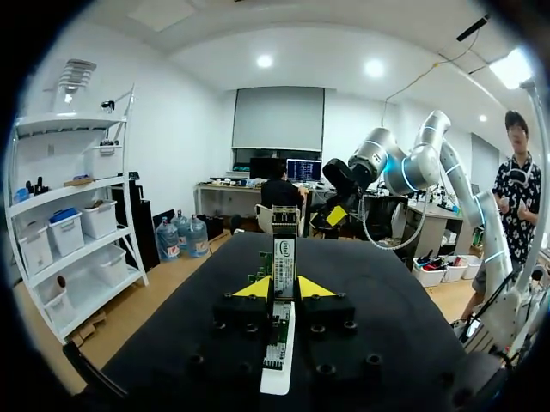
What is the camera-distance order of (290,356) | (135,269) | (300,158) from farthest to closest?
(300,158) > (135,269) > (290,356)

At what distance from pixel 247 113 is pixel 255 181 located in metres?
1.462

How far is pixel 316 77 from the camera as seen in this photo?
2.301 meters

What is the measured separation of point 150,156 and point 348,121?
3072 millimetres

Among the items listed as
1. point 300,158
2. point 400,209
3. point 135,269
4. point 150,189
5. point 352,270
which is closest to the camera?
point 352,270

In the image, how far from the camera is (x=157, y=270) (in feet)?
4.829

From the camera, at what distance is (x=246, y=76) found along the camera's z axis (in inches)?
93.18

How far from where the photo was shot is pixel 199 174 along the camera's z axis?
2752 mm

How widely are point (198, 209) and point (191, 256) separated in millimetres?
1103

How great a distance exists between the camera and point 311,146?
298.3 centimetres

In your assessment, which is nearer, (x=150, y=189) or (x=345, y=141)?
(x=150, y=189)

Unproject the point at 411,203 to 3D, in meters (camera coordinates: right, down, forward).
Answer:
(1.566, -0.075, 1.818)

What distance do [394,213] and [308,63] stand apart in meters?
2.375

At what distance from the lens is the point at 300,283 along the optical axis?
0.106 metres

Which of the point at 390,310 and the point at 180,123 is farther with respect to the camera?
the point at 180,123

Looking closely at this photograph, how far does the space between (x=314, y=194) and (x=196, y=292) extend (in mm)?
2359

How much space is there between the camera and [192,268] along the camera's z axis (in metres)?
1.669

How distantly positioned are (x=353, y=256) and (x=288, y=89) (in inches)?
128.45

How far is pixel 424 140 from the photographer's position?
38.3cm

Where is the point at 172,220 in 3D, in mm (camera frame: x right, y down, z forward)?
(-1392, 128, 1962)

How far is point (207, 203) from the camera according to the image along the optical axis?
3077 mm

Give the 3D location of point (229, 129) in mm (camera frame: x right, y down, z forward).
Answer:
(-1072, -1595, 3204)

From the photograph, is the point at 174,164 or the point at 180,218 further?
the point at 174,164
